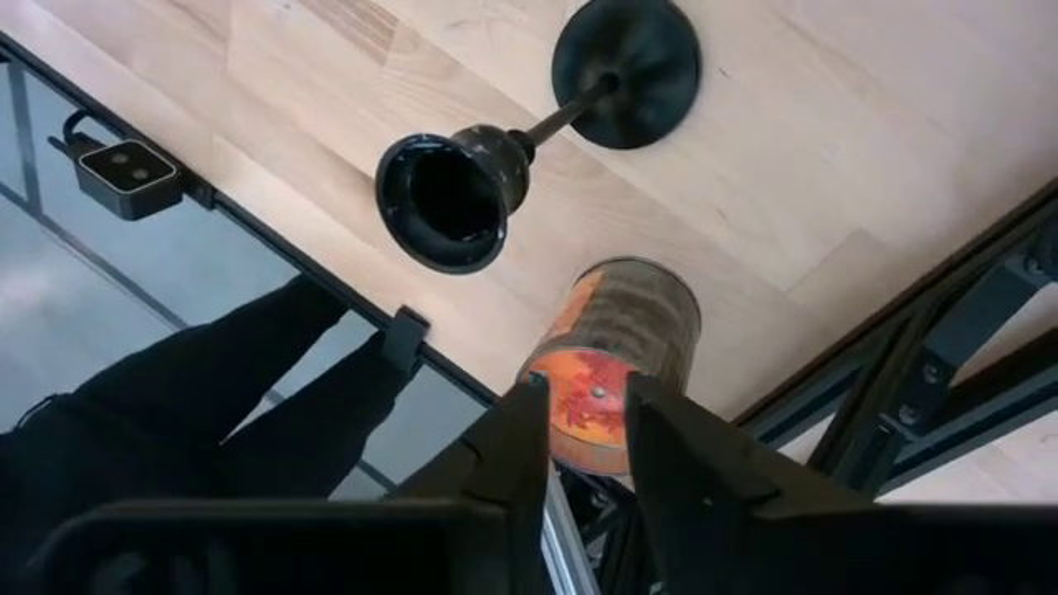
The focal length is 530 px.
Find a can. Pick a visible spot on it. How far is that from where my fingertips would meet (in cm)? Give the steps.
Where the fingertips would meet: at (585, 392), depth ~ 10.9 cm
Can: at (625, 329), depth ~ 24.0 cm
Forward = object depth - fingertip depth = 24.0 - 10.9 = 13.1 cm
Right of the fingertips ~ 3.1 cm
Down from the fingertips ~ -0.6 cm
Straight-line distance = sqrt(forward**2 + right**2 + down**2) = sqrt(13.1**2 + 3.1**2 + (-0.6)**2) = 13.5 cm
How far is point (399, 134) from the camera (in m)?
0.323
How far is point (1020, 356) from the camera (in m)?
0.248
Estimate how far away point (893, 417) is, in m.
0.220
